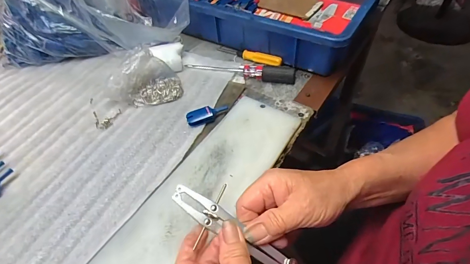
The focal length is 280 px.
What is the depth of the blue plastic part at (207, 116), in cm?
38.8
